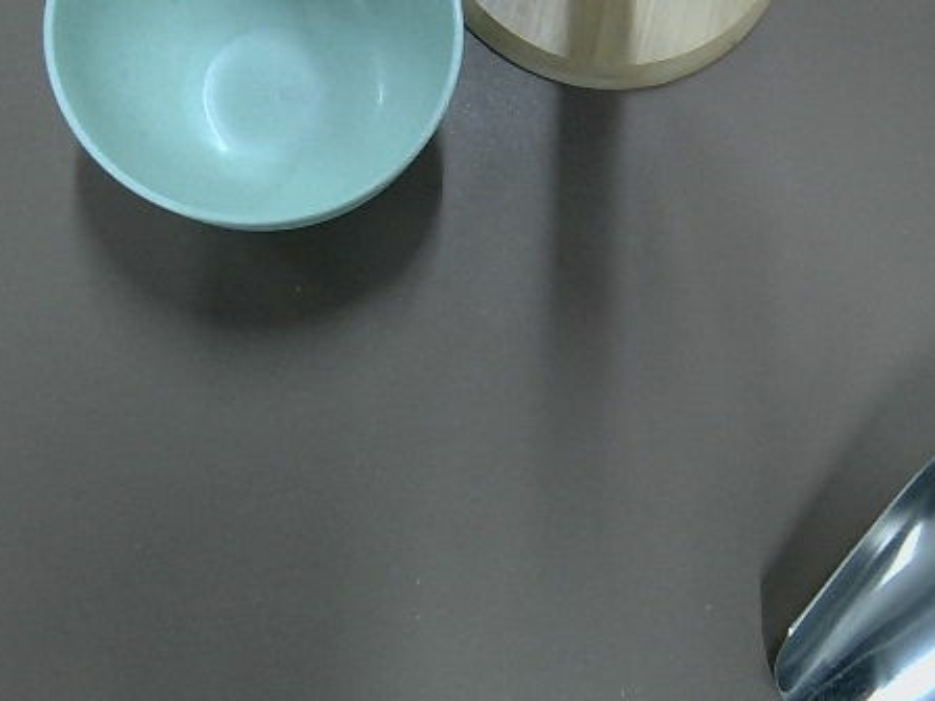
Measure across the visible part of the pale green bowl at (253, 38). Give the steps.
Actual size ~ 13.3 cm
Opposite edges: (44, 39), (462, 39)
Apparent size = 462 - 44 = 418 px
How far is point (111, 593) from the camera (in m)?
0.337
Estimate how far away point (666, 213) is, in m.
0.372
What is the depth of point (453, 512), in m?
0.349
